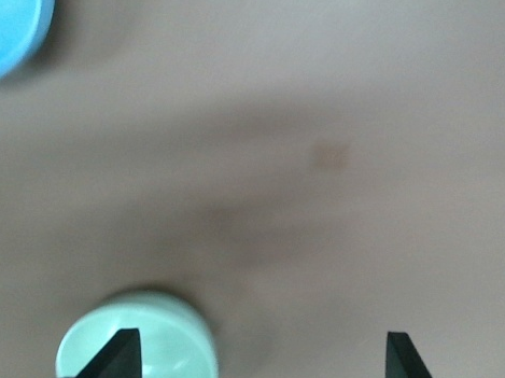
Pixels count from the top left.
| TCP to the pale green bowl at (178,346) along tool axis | 20 cm |
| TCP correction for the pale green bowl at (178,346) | Left: 9 cm, down: 11 cm |
